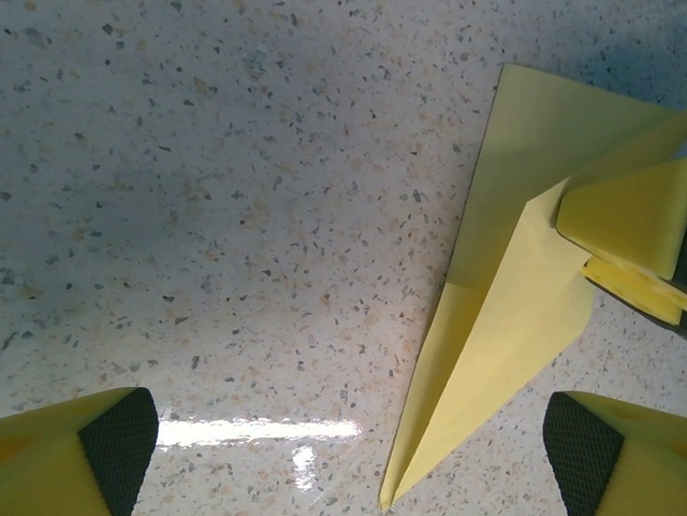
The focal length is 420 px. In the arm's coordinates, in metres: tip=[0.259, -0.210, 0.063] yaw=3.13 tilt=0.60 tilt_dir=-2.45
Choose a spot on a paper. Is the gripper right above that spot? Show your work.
Paper: pixel (516, 296)
Going straight down, the gripper lands at: (276, 344)
Offset right in the image ≈ 0.092 m
Offset up in the image ≈ 0.012 m
Image right, in the arm's axes = (cos(yaw), sin(yaw)) = (cos(3.13), sin(3.13)) = (-1.000, 0.012)
Image up, in the arm's axes = (-sin(yaw), cos(yaw)) = (-0.012, -1.000)
Move = offset right * image right + offset up * image up = 0.092 * (-1.000, 0.012) + 0.012 * (-0.012, -1.000) = (-0.092, -0.011) m
Goal = tip + move = (0.259, -0.210) + (-0.092, -0.011) = (0.167, -0.221) m
Length of the move = sqrt((-0.092)^2 + (-0.011)^2) = 0.093 m
Lined up (within 0.02 m)? 0.093 >= 0.02, so no
